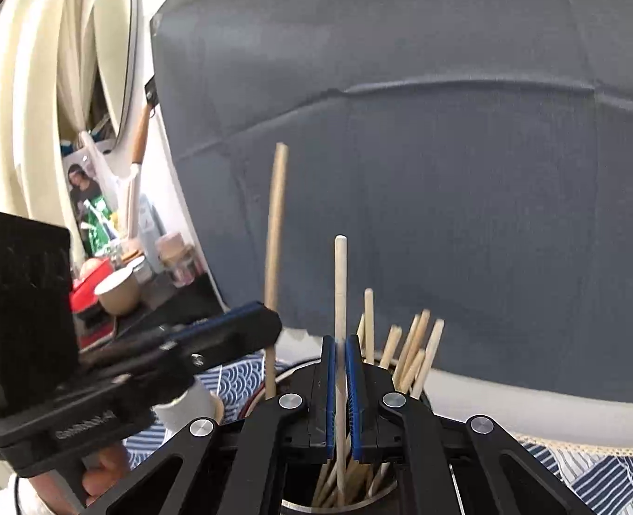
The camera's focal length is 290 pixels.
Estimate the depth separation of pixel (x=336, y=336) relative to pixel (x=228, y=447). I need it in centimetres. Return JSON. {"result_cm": 6.0}
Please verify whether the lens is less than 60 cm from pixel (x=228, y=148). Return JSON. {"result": true}
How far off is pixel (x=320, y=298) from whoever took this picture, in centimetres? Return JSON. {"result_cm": 37.0}
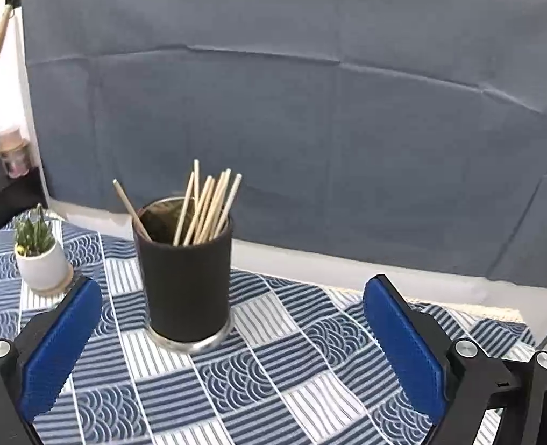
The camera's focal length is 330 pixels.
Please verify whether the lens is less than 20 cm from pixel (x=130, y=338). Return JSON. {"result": false}
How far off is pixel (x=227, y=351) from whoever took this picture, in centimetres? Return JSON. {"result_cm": 38.4}
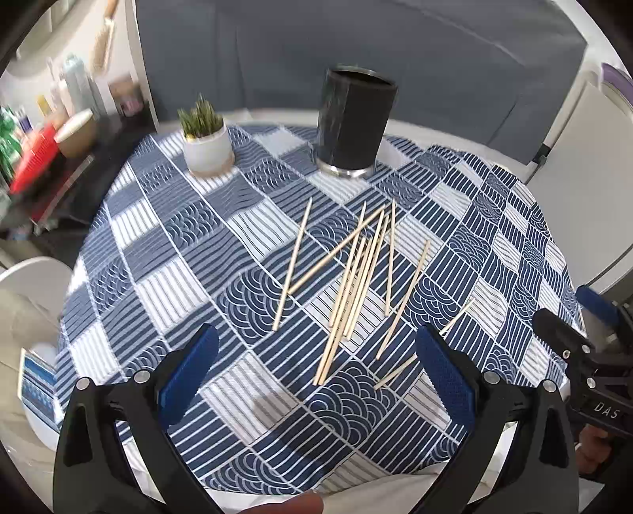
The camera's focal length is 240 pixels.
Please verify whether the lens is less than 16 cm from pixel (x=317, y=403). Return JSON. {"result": false}
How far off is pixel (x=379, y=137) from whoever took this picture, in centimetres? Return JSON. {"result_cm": 33.4}
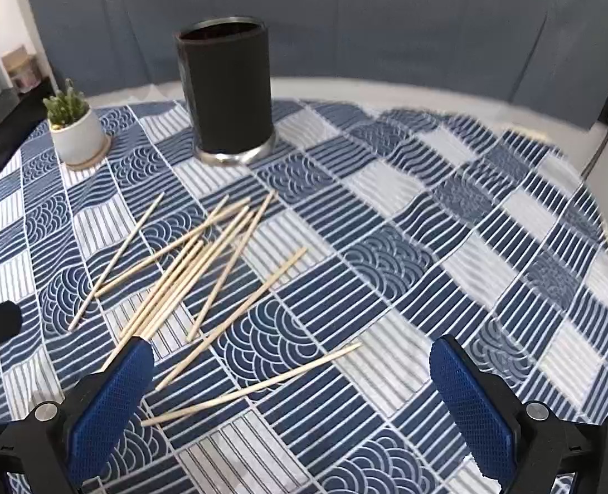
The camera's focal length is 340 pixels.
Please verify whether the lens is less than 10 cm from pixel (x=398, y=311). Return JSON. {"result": false}
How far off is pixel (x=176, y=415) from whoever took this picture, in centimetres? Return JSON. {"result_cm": 22.9}
